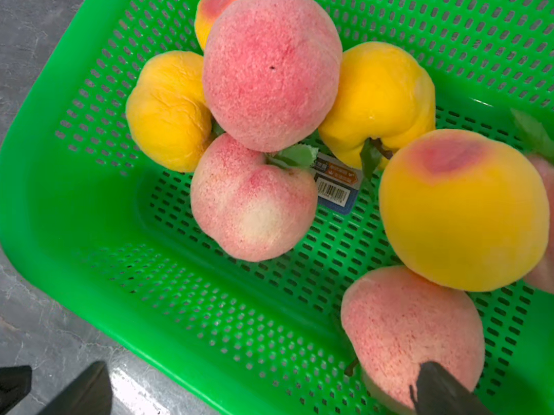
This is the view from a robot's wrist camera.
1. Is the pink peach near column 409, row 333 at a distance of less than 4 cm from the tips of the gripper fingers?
no
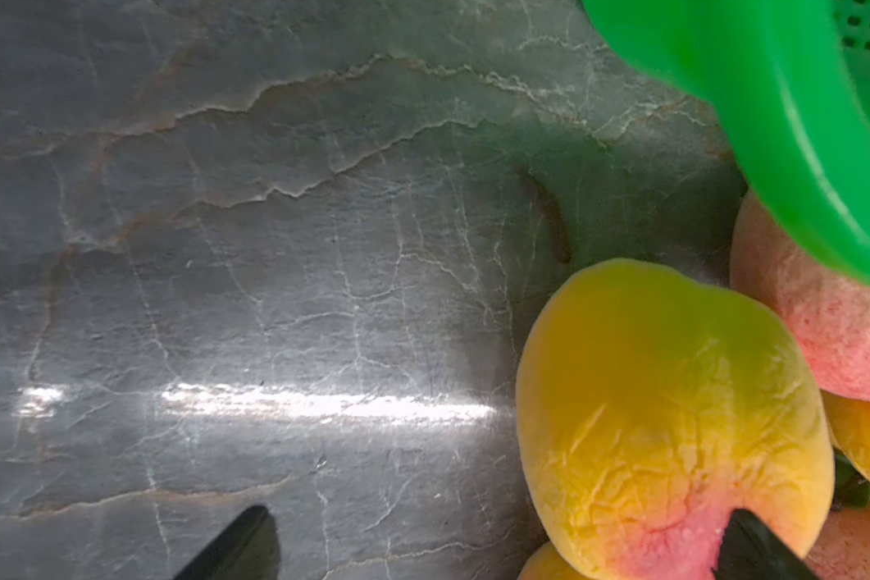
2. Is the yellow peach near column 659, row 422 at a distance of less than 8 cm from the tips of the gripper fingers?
yes
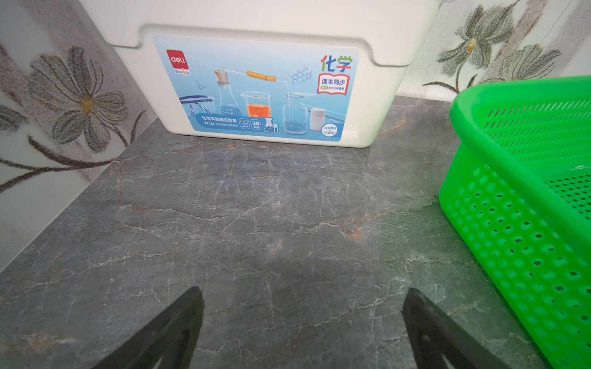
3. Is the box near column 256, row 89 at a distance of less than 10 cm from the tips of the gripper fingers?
no
